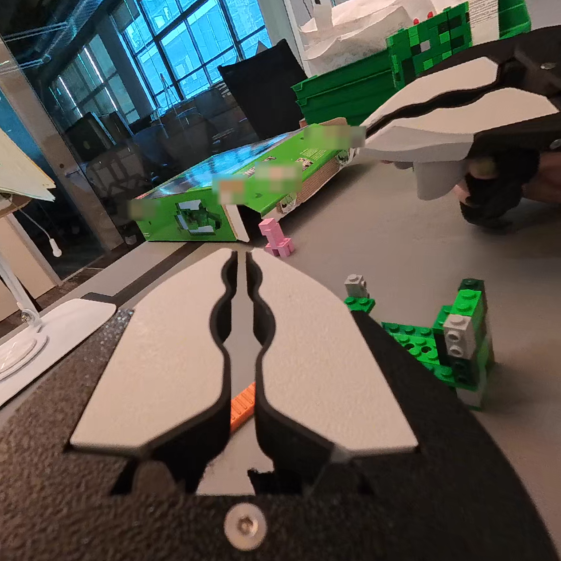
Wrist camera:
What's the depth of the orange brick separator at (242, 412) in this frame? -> 20.2 cm or so.
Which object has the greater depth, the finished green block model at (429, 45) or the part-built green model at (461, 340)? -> The finished green block model.
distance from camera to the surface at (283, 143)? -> Around 50.2 cm.
